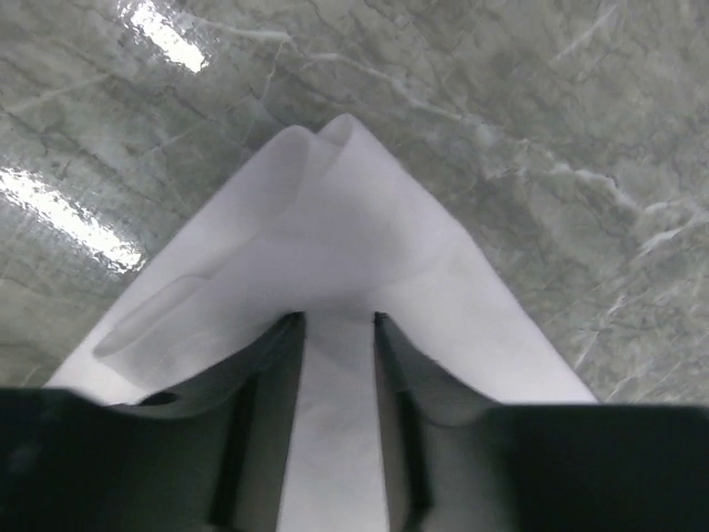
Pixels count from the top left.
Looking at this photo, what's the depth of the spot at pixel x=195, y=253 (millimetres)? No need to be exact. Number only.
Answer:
136
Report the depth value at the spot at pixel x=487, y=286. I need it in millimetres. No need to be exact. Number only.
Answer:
169
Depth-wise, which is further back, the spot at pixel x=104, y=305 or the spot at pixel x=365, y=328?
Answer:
spot at pixel x=365, y=328
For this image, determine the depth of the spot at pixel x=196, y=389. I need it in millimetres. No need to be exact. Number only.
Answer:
80
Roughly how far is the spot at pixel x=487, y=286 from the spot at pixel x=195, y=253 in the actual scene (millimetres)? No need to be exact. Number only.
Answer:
108
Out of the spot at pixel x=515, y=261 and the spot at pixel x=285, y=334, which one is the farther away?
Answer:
spot at pixel x=515, y=261
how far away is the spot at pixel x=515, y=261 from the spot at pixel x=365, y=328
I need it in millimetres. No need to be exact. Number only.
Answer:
65
